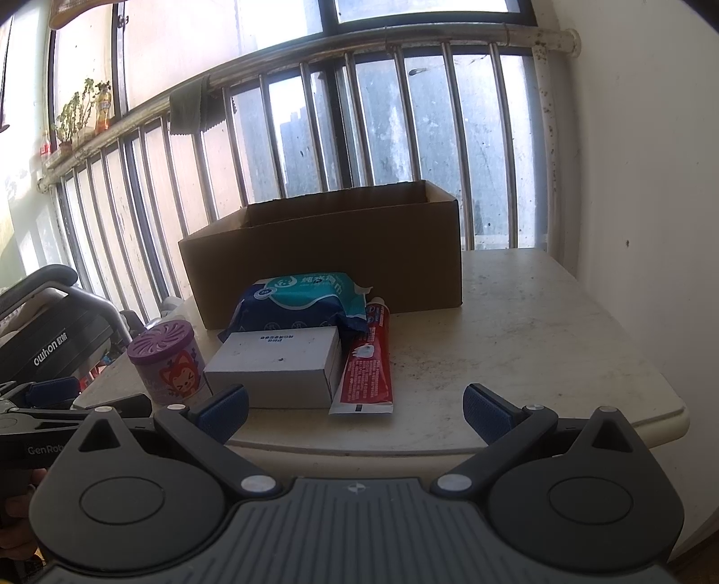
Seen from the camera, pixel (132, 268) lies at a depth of 105.3 cm.
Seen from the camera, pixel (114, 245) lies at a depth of 101.7 cm.
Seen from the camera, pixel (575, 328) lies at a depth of 26.5 cm.
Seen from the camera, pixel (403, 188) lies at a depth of 46.3 cm.
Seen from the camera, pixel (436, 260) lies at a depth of 31.1 cm.
